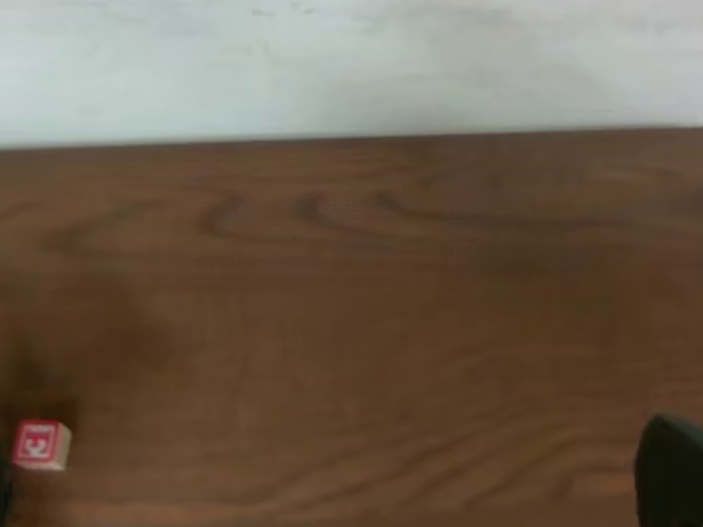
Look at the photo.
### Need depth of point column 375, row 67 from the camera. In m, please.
0.607

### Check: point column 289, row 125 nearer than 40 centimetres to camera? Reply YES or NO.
NO.

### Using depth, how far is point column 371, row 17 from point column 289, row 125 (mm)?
147

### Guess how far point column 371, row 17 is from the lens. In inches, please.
22.0

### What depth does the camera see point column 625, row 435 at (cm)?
54.6

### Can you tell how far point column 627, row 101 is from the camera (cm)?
67.5

